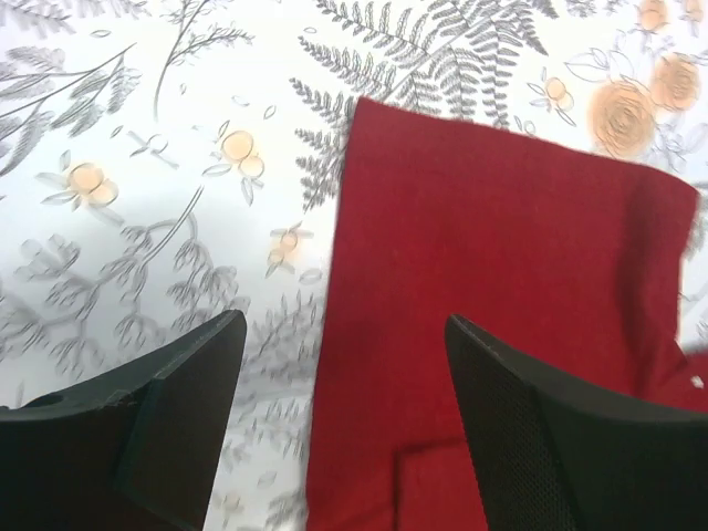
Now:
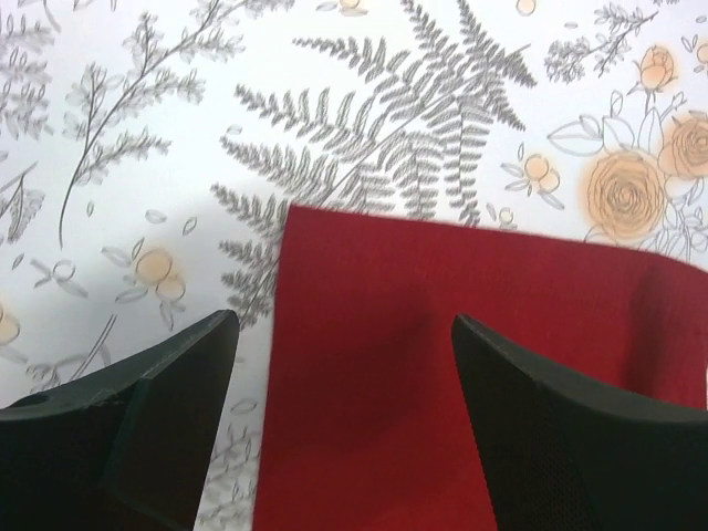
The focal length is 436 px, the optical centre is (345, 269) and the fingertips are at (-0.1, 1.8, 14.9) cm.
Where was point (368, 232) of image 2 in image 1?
[420, 130]
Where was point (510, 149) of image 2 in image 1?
[535, 71]
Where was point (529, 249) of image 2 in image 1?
[547, 155]
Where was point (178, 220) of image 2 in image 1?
[260, 106]
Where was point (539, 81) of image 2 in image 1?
[560, 14]
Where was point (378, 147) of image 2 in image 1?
[430, 58]
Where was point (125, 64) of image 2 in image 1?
out of view
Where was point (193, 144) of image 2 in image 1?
[274, 39]
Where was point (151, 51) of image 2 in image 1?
out of view
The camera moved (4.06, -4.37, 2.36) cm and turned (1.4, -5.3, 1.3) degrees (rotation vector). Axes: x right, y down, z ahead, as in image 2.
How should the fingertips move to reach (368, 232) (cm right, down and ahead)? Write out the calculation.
Same point in image 1: (420, 130)
Lens distortion: small
Corrected for the turn = (420, 130) rotated by (-1.4, 5.3, -1.3) degrees = (458, 137)
Shift in y = 137 - 232 = -95 px
Pixels from centre = 137 - 269 = -132 px
Depth = (focal length * move down - pixels from centre * move ahead) / shift = (436 * (-4.37) - (-132) * 2.36) / (-95) = (-1905.32 - (-311.52)) / (-95) = -1593.8 / (-95) = 16.8 cm
Right of the camera = (x - centre x) * depth / focal length = (368 - 345) * 16.8 / 436 = 0.9 cm
Down from the camera = (y - centre y) * depth / focal length = (232 - 269) * 16.8 / 436 = -1.4 cm
From the fingertips = (right, down, depth) - fingertips = (0.9, -1.4, 16.8) - (-0.1, 1.8, 14.9) = (1.0, -3.2, 1.9) cm
Between the fingers? no
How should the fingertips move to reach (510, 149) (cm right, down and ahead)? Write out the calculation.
Same point in image 1: (535, 71)
Lens distortion: small
Corrected for the turn = (535, 71) rotated by (-1.4, 5.3, -1.3) degrees = (578, 70)
Shift in y = 70 - 149 = -79 px
Pixels from centre = 70 - 269 = -199 px
Depth = (focal length * move down - pixels from centre * move ahead) / shift = (436 * (-4.37) - (-199) * 2.36) / (-79) = (-1905.32 - (-469.64)) / (-79) = -1435.68 / (-79) = 18.2 cm
Right of the camera = (x - centre x) * depth / focal length = (510 - 345) * 18.2 / 436 = 6.9 cm
Down from the camera = (y - centre y) * depth / focal length = (149 - 269) * 18.2 / 436 = -5.0 cm
From the fingertips = (right, down, depth) - fingertips = (6.9, -5.0, 18.2) - (-0.1, 1.8, 14.9) = (7.0, -6.8, 3.3) cm
Between the fingers? no
